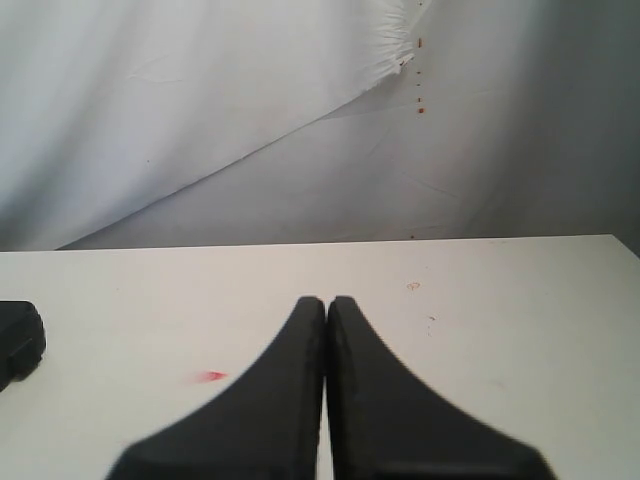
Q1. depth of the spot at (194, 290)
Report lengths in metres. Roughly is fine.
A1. 0.60 metres.

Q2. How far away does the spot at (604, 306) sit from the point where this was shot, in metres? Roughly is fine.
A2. 0.52 metres.

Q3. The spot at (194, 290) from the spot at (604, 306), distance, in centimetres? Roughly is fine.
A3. 46 centimetres.

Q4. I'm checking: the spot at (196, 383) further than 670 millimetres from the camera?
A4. No.

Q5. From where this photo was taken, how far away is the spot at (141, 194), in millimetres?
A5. 954 millimetres.

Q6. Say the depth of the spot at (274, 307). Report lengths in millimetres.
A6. 555 millimetres.

